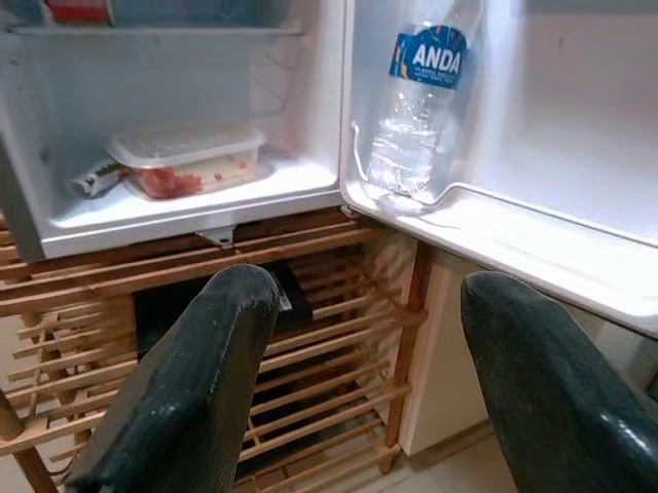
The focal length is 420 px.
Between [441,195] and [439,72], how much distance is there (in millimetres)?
122

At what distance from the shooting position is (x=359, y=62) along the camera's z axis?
387 mm

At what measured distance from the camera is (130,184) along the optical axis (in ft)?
1.778

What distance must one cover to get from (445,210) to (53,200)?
432 mm

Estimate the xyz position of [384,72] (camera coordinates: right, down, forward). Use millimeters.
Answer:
(48, -163, 393)

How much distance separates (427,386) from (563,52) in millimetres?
637

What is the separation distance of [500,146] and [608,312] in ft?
0.553

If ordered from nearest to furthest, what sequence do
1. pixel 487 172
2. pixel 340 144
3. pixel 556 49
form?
pixel 556 49, pixel 487 172, pixel 340 144

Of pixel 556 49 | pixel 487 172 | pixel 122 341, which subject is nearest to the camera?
pixel 556 49

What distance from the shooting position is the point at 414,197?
0.406m

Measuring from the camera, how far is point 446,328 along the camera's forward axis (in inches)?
28.92

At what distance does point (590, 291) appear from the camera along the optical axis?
0.304m

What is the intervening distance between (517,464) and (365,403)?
782 mm

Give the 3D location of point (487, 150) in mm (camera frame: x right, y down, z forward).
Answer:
(146, -90, 394)

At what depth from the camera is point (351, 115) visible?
16.45 inches

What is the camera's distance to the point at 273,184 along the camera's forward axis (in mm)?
586

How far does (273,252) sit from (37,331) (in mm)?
490

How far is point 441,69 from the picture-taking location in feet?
1.131

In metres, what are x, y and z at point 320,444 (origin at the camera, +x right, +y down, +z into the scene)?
(-0.027, 0.434, 0.906)

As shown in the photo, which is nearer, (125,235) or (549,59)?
(549,59)

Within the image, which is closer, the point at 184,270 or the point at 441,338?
the point at 184,270

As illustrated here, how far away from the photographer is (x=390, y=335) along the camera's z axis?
31.79 inches

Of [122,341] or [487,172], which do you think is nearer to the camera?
[487,172]
